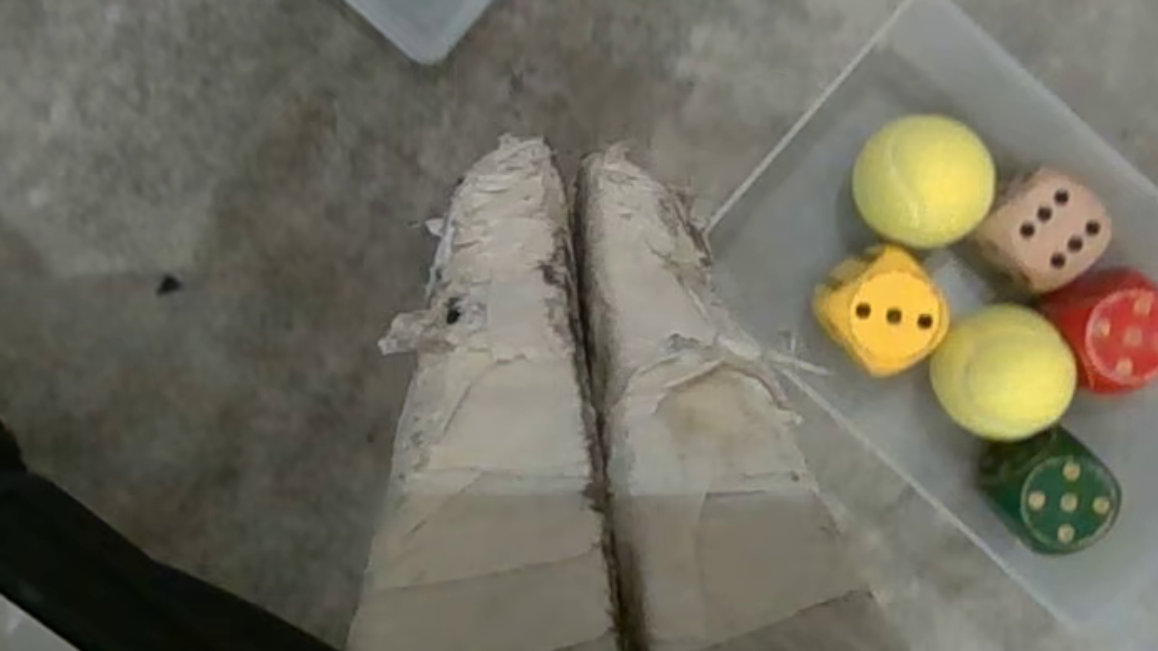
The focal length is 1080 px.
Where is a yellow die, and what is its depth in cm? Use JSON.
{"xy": [875, 302], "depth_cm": 50.8}
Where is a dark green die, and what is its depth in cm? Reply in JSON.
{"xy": [1052, 489], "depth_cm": 51.0}
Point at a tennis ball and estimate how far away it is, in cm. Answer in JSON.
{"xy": [926, 172], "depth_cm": 50.0}
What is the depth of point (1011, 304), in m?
0.543
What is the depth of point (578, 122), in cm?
56.8
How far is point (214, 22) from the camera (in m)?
0.580
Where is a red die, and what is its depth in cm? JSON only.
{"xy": [1112, 311], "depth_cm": 50.4}
